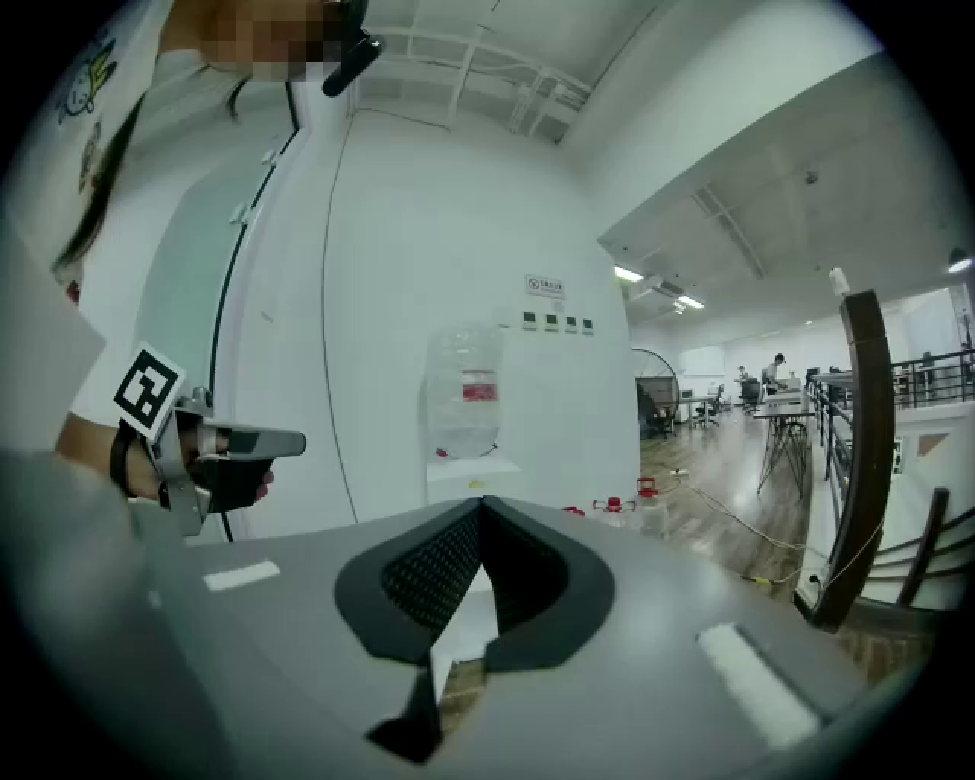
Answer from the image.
> the plastic-wrapped bottle at pixel <462, 354> how wide
(a) 15.1 in
(b) 9.3 in
b
> What is the longest dimension of the plastic-wrapped bottle at pixel <462, 354>?
(a) 8.3 in
(b) 17.2 in
(c) 35.8 in
(d) 4.0 in
b
> How far off is the plastic-wrapped bottle at pixel <462, 354> from whoever took this picture?
(a) 11.8 in
(b) 7.6 in
(c) 18.3 in
(d) 28.4 in
d
